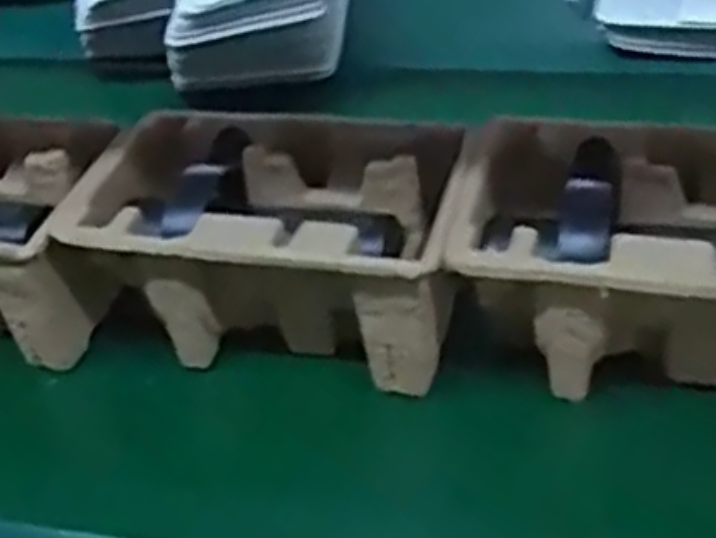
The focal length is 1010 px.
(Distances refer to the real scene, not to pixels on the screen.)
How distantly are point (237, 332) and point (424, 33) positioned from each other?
1.458ft

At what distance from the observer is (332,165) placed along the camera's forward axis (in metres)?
0.643

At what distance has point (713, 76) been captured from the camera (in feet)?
2.791

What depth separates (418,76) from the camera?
941mm

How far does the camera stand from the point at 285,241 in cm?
54.7

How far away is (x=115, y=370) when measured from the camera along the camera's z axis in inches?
25.25

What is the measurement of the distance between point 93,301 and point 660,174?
1.168 ft

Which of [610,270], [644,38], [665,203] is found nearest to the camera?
[610,270]

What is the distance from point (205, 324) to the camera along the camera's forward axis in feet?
2.020

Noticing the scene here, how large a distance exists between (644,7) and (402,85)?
0.744 ft

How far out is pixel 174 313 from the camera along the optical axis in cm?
60.2

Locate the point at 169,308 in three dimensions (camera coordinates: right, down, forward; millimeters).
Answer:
(-112, 23, 598)

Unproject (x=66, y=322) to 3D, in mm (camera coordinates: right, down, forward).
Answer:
(-185, 33, 639)

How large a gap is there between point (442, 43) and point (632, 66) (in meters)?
0.183

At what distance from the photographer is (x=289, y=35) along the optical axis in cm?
87.3

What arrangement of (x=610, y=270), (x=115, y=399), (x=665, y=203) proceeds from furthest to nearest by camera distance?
(x=115, y=399) > (x=665, y=203) > (x=610, y=270)

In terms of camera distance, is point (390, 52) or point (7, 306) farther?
point (390, 52)

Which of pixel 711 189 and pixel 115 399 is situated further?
pixel 115 399

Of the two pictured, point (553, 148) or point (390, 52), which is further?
point (390, 52)

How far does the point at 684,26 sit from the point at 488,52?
17.7 cm

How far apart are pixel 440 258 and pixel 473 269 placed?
0.70 inches

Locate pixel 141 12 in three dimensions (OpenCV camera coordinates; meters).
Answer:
(-0.206, -0.244, 0.947)

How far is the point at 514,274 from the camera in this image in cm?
51.7
